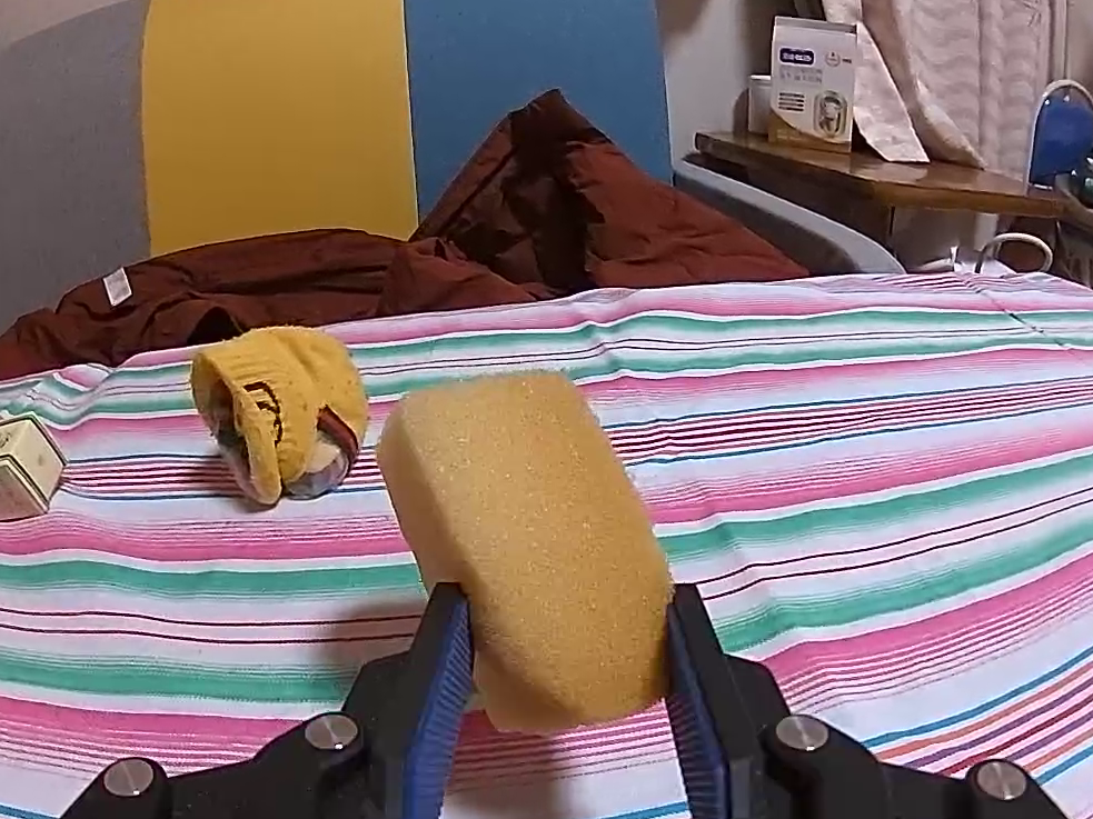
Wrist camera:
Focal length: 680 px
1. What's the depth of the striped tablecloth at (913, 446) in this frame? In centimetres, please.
28.4 cm
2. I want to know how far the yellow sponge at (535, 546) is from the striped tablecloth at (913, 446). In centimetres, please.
24.0 cm
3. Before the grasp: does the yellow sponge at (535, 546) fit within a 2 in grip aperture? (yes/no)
Yes
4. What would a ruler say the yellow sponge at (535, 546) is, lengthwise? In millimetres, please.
64 mm
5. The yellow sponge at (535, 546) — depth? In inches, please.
4.4 in
